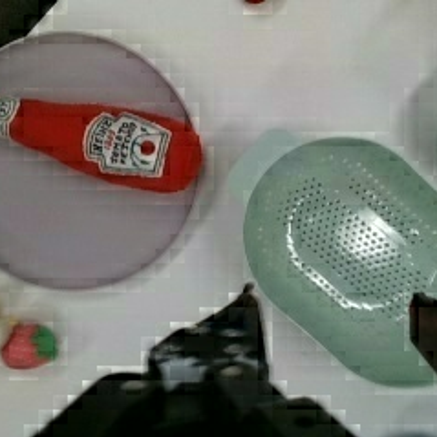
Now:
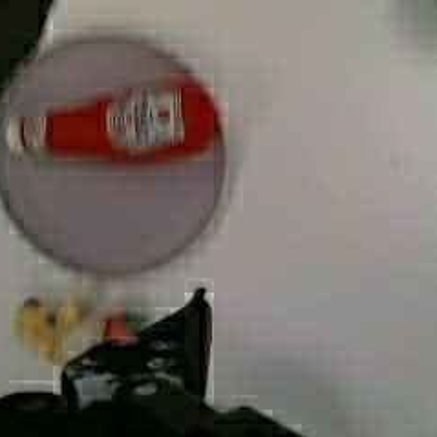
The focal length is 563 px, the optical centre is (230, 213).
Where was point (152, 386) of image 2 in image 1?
on the gripper
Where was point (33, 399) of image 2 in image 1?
on the gripper
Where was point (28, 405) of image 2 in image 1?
on the gripper
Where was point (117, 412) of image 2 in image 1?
on the gripper
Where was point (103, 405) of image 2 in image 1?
on the gripper
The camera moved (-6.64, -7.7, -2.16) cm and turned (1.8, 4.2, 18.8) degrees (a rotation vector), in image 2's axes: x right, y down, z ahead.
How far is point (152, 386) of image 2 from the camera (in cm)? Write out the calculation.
Match in image 1: it moves with the camera, so can't triangulate
Depth by eye ≈ 10.3 cm
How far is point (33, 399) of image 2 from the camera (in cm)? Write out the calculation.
Match in image 1: it moves with the camera, so can't triangulate
Depth by eye ≈ 9.8 cm
